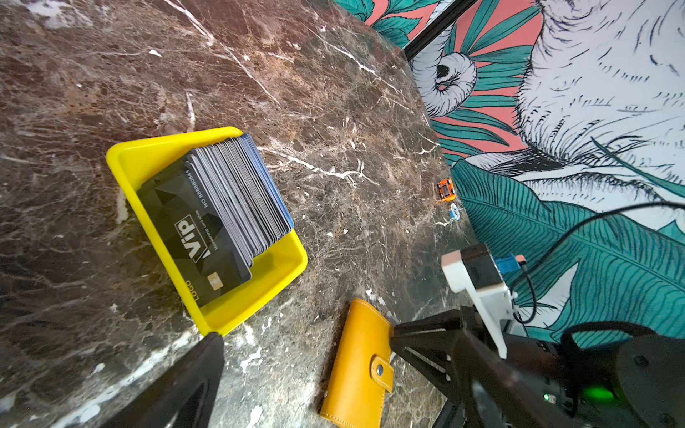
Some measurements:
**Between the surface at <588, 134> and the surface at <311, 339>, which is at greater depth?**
the surface at <588, 134>

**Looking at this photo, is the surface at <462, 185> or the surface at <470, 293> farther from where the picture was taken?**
the surface at <462, 185>

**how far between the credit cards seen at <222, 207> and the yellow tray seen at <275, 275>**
2.7 in

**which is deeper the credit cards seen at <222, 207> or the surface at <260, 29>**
the surface at <260, 29>

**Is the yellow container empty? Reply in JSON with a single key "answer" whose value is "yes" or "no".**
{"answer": "no"}

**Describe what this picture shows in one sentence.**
A robot gripper reaches toward an orange-yellow case with a snap flap on a brown marbled surface, near a yellow tray holding a stack of cards, with a colourful leaf-and-bird patterned backdrop behind.

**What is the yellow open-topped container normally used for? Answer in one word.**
Storage

